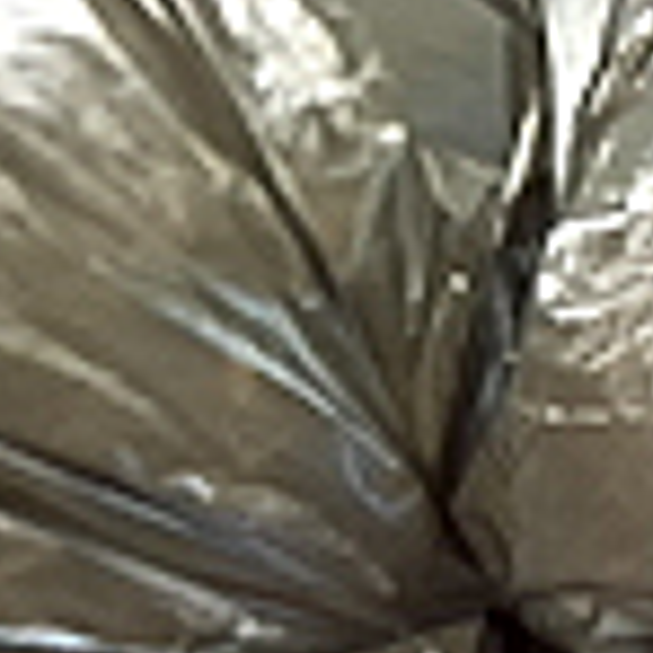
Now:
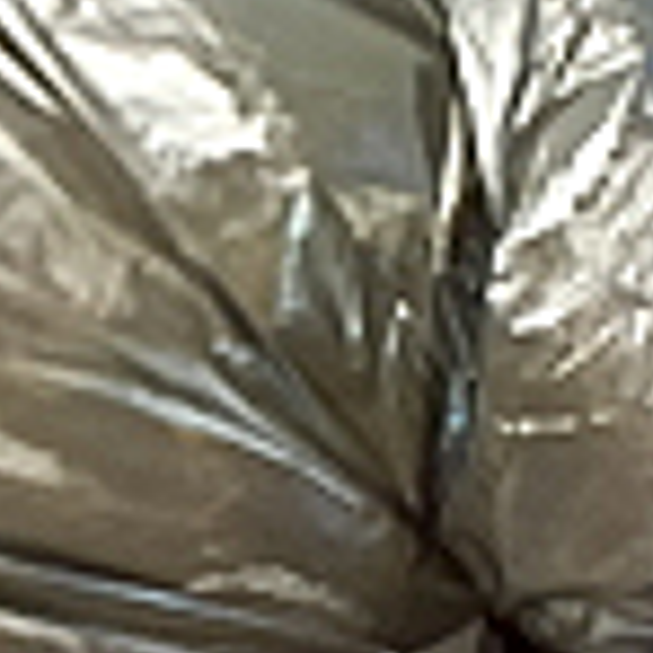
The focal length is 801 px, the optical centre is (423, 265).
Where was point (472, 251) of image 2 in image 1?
moved
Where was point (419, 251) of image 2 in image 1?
moved
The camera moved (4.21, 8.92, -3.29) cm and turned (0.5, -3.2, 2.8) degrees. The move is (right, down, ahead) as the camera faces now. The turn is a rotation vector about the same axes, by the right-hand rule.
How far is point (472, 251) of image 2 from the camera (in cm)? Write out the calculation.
In image 1: it moved, so can't triangulate
Estimated depth ≈ 11.4 cm
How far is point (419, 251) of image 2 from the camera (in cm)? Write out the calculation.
In image 1: it moved, so can't triangulate
Estimated depth ≈ 11.2 cm
